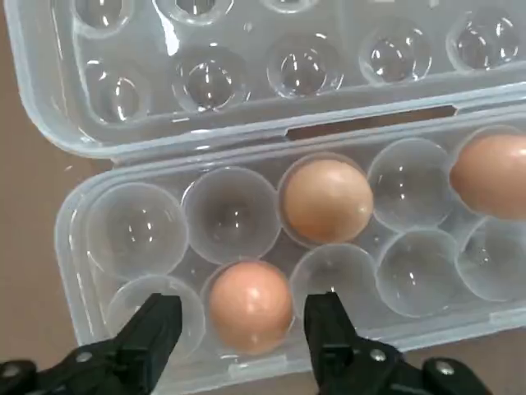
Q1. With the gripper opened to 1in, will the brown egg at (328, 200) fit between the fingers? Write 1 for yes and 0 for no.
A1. 0

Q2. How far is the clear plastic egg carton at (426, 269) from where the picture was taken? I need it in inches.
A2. I'd say 7in.

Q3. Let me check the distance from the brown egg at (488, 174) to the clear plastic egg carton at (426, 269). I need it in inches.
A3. The distance is about 2in.

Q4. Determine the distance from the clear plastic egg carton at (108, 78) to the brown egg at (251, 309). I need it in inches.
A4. Somewhere around 5in.

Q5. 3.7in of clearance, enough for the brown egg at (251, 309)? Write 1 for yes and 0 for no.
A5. 1

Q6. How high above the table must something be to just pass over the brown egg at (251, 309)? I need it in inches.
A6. It reaches 2in.

